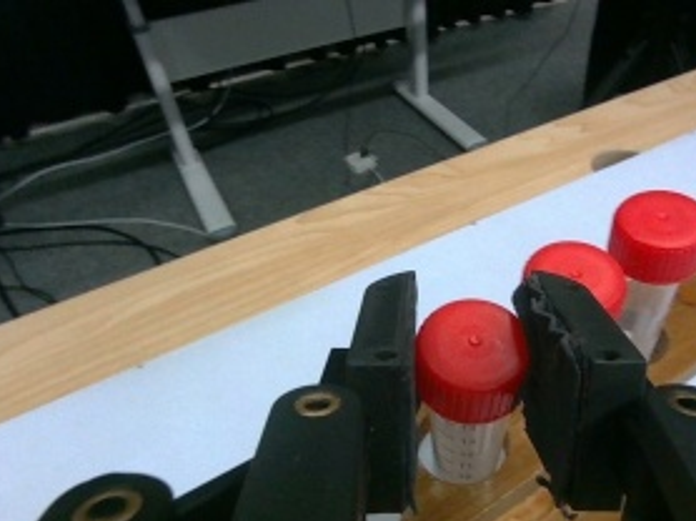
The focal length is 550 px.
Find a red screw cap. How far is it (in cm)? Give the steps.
Location: (469, 336)
Opposite edges: (471, 301), (471, 422)
Size in pixels = 422 - 301 = 121 px
True size ~ 2.0 cm
Distance = focal length * true size / size in pixels = 550 * 2.0 / 121 = 9.1 cm
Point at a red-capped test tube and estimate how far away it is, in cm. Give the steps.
Location: (574, 259)
Opposite edges: (538, 250), (624, 291)
Size in pixels = sqrt((624 - 538)**2 + (291 - 250)**2) = 95 px
True size ~ 1.6 cm
Distance = focal length * true size / size in pixels = 550 * 1.6 / 95 = 9.3 cm
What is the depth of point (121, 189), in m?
1.51
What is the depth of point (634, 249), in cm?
11.8
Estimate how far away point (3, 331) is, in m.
0.31
